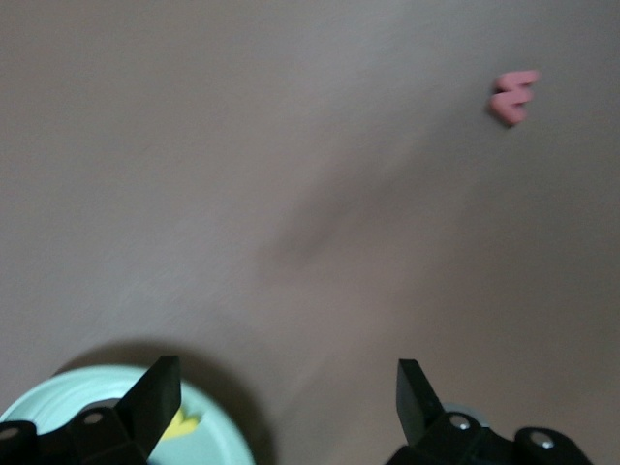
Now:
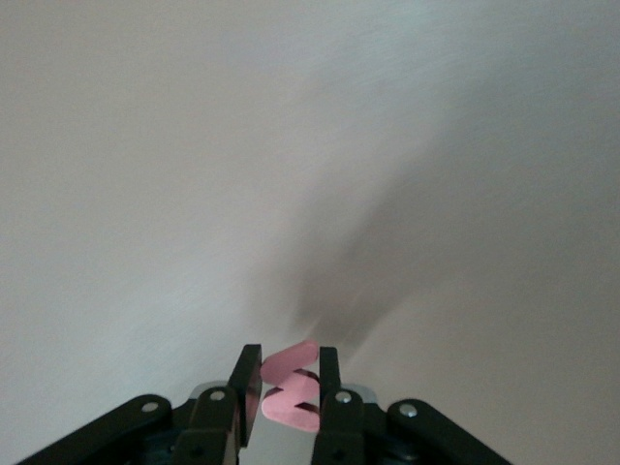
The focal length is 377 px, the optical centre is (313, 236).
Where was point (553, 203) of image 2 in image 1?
[558, 50]
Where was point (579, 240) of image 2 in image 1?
[573, 78]
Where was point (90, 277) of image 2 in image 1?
[228, 82]
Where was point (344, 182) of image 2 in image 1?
[418, 24]
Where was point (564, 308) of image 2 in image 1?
[559, 126]
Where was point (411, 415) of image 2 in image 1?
on the gripper
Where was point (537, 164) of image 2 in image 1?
[549, 21]
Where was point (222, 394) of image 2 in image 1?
on the gripper
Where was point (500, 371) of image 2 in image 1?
[514, 169]
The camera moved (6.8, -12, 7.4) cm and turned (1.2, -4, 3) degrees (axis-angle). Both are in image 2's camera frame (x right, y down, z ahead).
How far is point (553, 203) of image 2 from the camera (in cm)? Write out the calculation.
Same point in image 1: (558, 50)
Lens distortion: small
Without the rotation = (558, 50) rotated by (-1.2, 4, -3) degrees = (584, 37)
Shift in y = 37 − 203 = -166 px
Pixels from centre = 37 − 236 = -199 px
Depth = (focal length × move down − pixels from centre × move ahead) ÷ shift = (377 × (-12) − (-199) × 7.4) ÷ (-166) = (-4524 − (-1472.6)) ÷ (-166) = -3051.4 ÷ (-166) = 18.4 cm
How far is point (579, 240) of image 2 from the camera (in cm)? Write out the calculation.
Same point in image 1: (573, 78)
Lens distortion: small
Without the rotation = (573, 78) rotated by (-1.2, 4, -3) degrees = (602, 65)
Shift in y = 65 − 240 = -175 px
Pixels from centre = 65 − 236 = -171 px
Depth = (focal length × move down − pixels from centre × move ahead) ÷ shift = (377 × (-12) − (-171) × 7.4) ÷ (-175) = (-4524 − (-1265.4)) ÷ (-175) = -3258.6 ÷ (-175) = 18.6 cm
